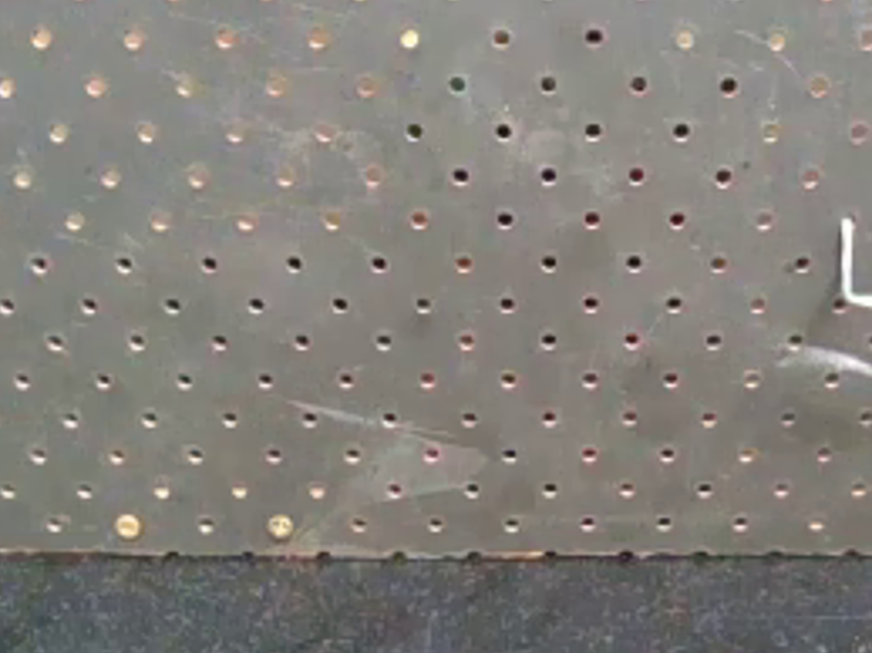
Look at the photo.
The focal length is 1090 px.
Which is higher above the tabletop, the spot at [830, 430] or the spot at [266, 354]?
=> the spot at [266, 354]
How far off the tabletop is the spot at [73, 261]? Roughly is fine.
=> 10 cm
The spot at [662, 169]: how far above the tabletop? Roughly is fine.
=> 13 cm
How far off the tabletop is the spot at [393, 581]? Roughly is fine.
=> 0 cm
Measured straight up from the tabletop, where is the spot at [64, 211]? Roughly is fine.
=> 12 cm
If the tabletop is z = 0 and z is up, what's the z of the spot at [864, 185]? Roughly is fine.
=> 13 cm
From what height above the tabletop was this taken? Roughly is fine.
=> 23 cm
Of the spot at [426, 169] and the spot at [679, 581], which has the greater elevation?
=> the spot at [426, 169]
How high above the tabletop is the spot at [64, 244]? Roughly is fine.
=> 11 cm
